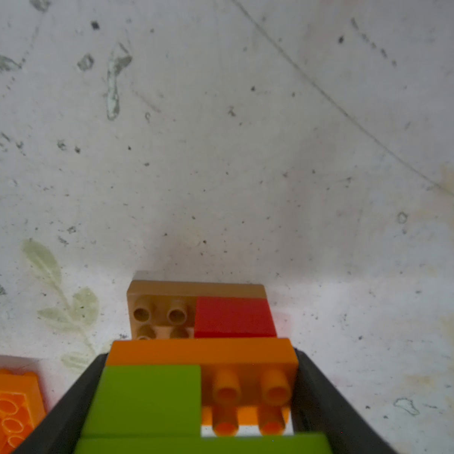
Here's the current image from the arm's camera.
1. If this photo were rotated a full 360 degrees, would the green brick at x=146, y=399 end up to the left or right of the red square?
left
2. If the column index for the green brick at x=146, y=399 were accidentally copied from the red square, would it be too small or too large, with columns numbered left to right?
too large
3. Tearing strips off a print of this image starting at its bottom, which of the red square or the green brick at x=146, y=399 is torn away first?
the green brick
